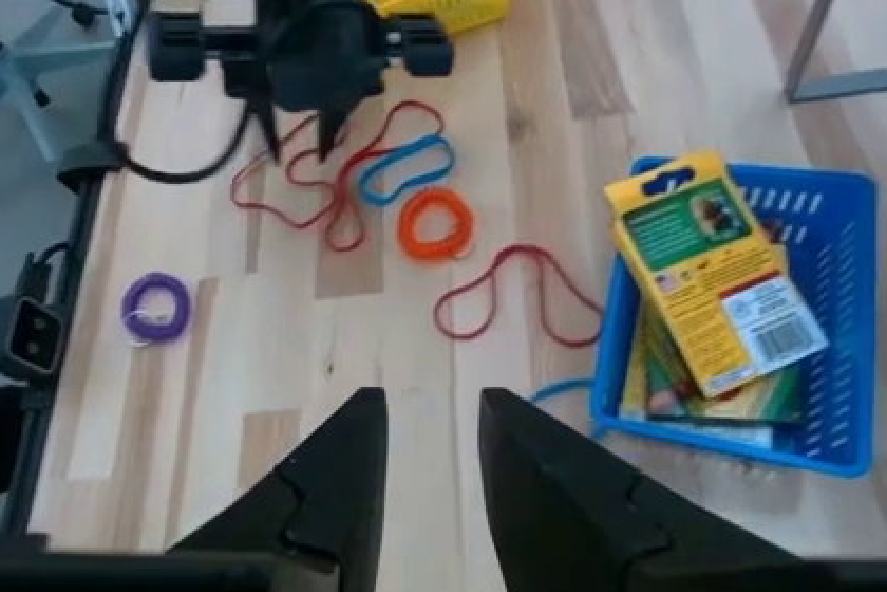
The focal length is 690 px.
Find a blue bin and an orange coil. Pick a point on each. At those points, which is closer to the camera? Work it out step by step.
Blue bin: pixel (820, 201), depth ≈ 35.1 cm
Orange coil: pixel (440, 250), depth ≈ 44.0 cm
Comparison: 35.1 < 44.0
Closer to the camera: blue bin
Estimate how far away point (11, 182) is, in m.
1.77
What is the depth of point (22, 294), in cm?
45.0
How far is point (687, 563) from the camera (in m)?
0.06
